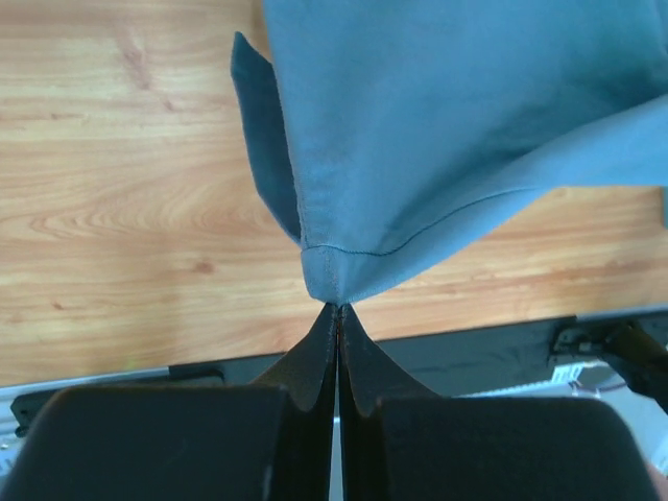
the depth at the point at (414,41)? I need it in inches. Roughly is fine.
Roughly 11 in.
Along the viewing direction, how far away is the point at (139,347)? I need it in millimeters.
Roughly 398 mm.
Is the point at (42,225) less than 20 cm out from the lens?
No.
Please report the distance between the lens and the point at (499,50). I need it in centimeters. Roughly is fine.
Roughly 30 cm.
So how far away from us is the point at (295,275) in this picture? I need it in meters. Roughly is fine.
Roughly 0.39 m.
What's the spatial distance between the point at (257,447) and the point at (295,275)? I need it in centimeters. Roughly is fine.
Roughly 37 cm.
